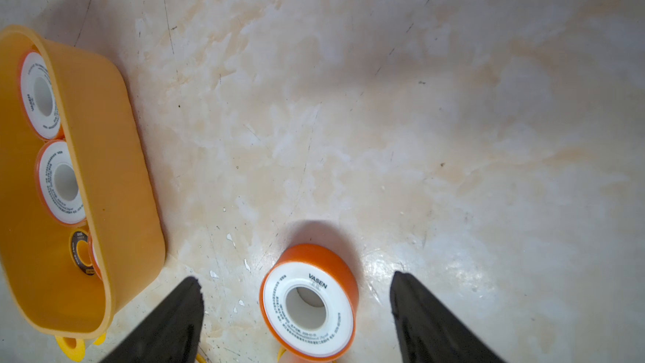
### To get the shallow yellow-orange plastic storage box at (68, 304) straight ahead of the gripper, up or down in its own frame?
Down.

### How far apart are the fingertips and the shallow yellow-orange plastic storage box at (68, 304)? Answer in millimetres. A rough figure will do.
295 mm.

